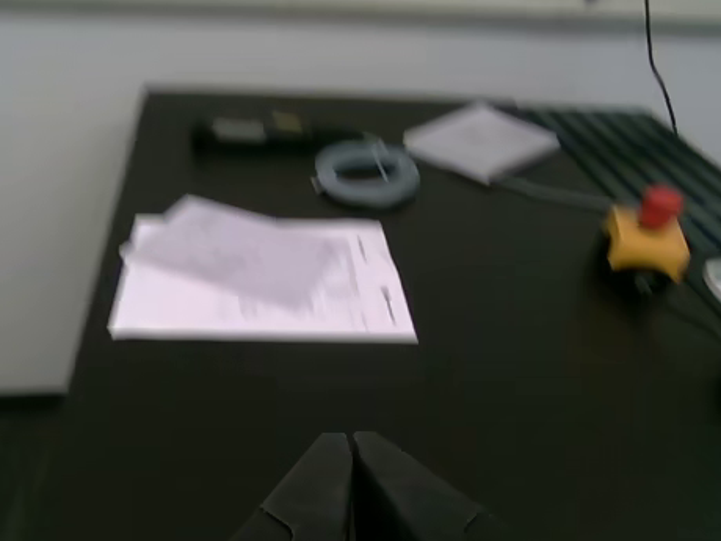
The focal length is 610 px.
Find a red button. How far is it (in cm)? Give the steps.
Pixel: (663, 203)
Endpoints: (661, 185), (661, 228)
Size in pixels = 228 - 185 = 43 px
Physical size ≈ 3.5 cm
Depth = focal length · physical size / size in pixels = 610 · 3.5 / 43 = 49.7 cm
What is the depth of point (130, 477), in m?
0.323
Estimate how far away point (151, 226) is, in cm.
50.9
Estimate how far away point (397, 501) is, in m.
0.077
